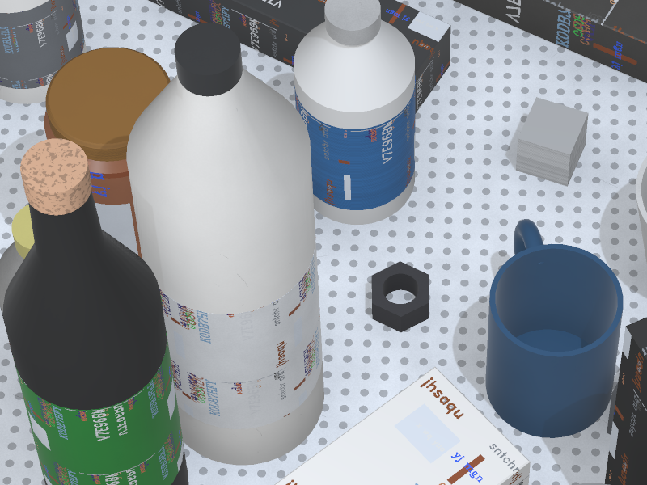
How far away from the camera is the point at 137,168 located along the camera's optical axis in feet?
3.949

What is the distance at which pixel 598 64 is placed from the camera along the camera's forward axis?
153.0cm

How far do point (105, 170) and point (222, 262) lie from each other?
143 mm

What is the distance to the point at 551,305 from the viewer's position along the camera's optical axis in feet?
4.598

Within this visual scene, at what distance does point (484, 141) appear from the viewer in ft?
4.924

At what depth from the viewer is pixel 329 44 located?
1.371 meters

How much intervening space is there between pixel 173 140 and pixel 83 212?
61mm

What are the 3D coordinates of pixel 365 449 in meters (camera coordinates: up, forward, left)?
(-0.106, 1.309, -0.022)

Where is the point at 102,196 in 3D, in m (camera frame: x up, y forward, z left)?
(0.025, 1.354, 0.118)

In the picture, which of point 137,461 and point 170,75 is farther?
point 170,75

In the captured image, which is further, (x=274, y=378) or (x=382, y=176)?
(x=382, y=176)

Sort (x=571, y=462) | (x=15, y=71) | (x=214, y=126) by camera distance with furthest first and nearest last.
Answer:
(x=15, y=71) > (x=571, y=462) > (x=214, y=126)

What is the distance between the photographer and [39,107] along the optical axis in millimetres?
1524

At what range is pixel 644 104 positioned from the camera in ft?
4.961

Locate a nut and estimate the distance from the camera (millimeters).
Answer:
(400, 281), 1438 millimeters

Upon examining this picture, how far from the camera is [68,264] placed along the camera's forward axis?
3.831ft

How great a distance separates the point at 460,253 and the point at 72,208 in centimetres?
37.6

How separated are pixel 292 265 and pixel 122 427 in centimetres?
11.6
